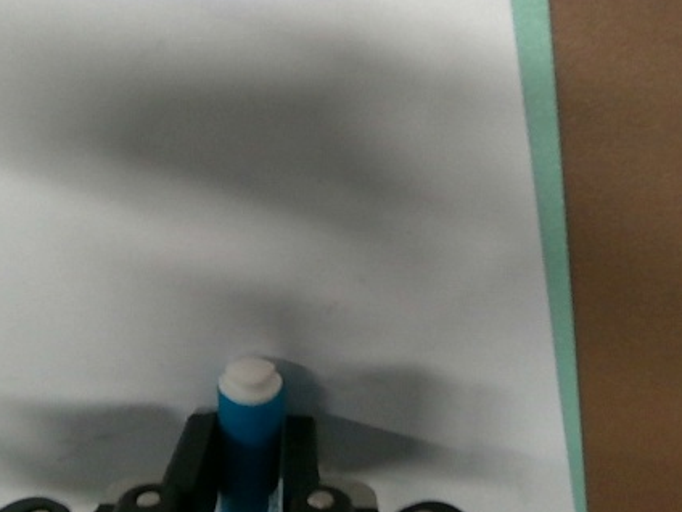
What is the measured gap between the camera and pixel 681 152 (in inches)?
5.88

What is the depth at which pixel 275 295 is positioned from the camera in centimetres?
15.1

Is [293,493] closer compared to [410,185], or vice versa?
[293,493]

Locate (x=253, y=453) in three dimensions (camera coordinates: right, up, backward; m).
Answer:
(-0.021, -0.047, -0.148)

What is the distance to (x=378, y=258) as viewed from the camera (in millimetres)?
150

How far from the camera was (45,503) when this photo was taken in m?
0.11

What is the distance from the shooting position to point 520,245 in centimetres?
15.2

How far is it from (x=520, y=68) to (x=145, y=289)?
10.0 cm

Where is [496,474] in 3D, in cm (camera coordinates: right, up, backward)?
(4.2, -5.9, -17.3)

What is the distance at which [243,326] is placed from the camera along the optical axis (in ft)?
0.50

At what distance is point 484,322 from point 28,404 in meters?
0.12

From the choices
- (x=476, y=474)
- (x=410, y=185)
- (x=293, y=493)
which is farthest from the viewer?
(x=476, y=474)

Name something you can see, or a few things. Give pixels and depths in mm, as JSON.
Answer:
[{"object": "marker", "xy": [248, 470], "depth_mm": 149}]

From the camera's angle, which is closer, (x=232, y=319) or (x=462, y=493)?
(x=232, y=319)

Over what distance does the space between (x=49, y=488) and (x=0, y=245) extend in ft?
0.23

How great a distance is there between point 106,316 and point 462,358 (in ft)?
0.29

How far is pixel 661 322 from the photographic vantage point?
6.45 inches

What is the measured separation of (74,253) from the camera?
144 mm
